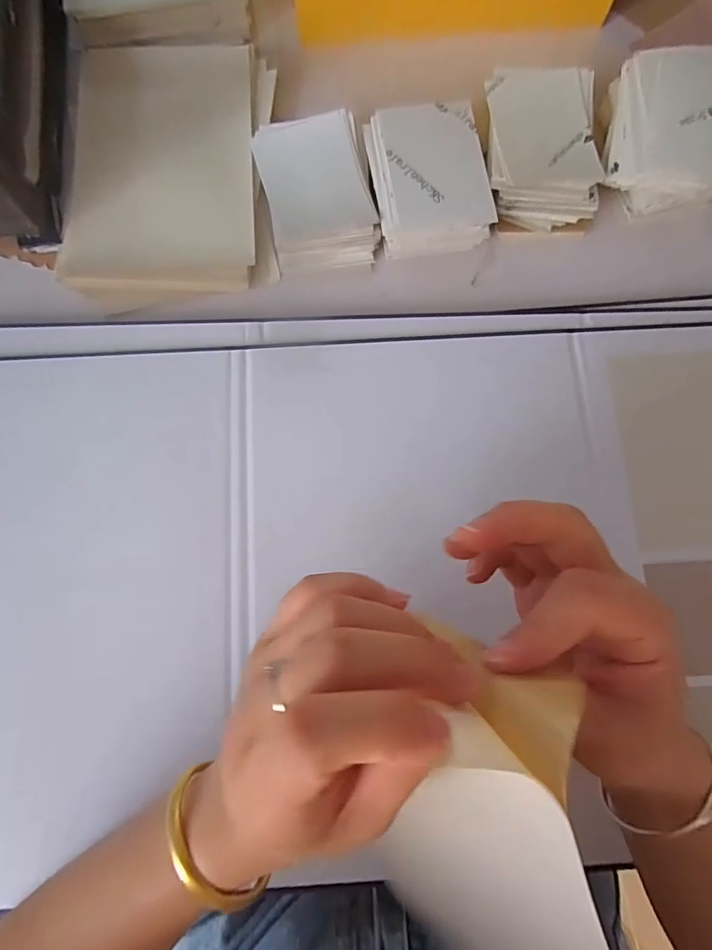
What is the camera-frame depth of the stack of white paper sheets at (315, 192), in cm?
41.9
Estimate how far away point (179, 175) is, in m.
0.431
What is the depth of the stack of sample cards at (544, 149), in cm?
42.4
